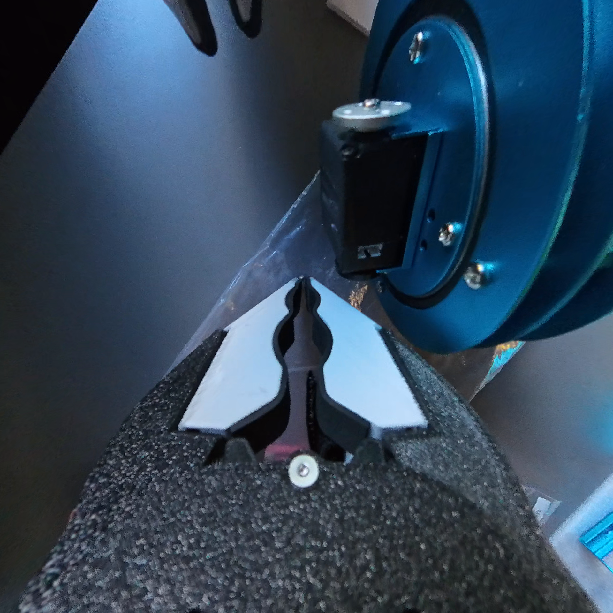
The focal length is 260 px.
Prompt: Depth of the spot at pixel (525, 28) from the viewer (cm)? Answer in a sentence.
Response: Looking through the camera, the spot at pixel (525, 28) is about 4.3 cm away.

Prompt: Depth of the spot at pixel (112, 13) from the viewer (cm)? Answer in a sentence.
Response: The depth of the spot at pixel (112, 13) is 12.9 cm.

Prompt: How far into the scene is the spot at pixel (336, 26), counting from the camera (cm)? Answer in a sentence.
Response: Relative to the camera, the spot at pixel (336, 26) sits at a depth of 13.5 cm.

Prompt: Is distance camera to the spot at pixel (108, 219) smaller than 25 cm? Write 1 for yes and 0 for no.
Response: 1

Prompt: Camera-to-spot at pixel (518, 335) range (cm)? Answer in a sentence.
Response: The photo places the spot at pixel (518, 335) at a depth of 6.6 cm.

